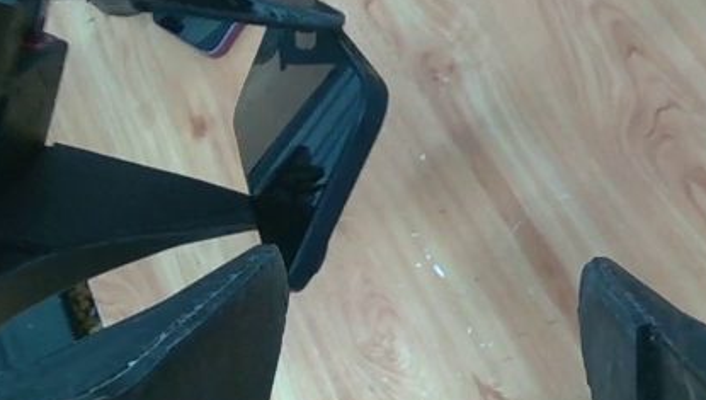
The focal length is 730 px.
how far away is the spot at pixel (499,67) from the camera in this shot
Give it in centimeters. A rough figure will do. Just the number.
44
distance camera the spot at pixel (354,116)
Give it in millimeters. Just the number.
200
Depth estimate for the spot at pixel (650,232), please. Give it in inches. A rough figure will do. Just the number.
15
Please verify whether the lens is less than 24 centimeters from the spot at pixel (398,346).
no
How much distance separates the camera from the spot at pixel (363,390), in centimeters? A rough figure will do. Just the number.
42
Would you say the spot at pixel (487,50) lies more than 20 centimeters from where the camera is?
yes
